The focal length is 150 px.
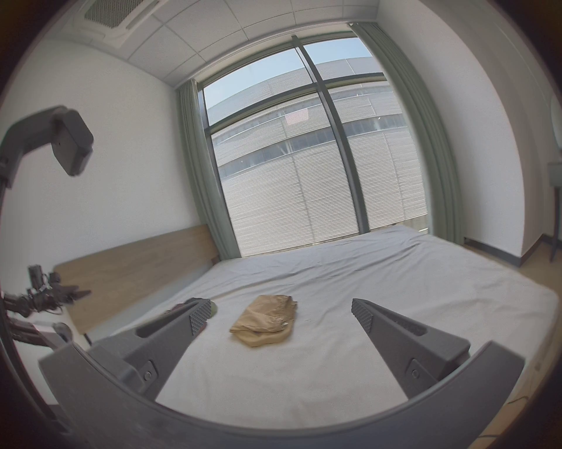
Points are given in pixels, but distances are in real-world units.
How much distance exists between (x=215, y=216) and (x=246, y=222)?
0.361 meters

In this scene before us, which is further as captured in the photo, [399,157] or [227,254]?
[227,254]

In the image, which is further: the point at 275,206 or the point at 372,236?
the point at 275,206

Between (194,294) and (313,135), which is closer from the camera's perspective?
(194,294)

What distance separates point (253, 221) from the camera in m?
1.691

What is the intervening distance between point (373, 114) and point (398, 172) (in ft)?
2.110

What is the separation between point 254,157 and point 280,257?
1.123m

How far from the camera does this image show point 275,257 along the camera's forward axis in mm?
1390

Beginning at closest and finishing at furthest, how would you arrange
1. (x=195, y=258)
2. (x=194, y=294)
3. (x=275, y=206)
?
1. (x=194, y=294)
2. (x=195, y=258)
3. (x=275, y=206)

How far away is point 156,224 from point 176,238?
0.215 metres

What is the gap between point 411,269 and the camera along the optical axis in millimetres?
560

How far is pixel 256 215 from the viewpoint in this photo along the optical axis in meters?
1.676

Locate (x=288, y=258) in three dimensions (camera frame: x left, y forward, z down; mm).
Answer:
(-69, 1274, 285)

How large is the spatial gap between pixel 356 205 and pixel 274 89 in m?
1.630

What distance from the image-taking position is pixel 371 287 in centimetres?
56.5

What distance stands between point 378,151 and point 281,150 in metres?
0.992

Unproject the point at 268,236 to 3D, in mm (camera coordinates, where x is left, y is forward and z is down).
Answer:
(134, 1672, 132)

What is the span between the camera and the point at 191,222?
5.011 feet

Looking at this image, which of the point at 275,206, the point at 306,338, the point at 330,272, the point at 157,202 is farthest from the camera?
the point at 275,206

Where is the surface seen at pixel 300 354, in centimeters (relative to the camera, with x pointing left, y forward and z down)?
(-5.8, 36.2, 38.4)

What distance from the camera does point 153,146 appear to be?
1.147 meters

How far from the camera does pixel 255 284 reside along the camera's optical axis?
2.977ft

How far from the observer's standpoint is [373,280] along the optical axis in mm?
609
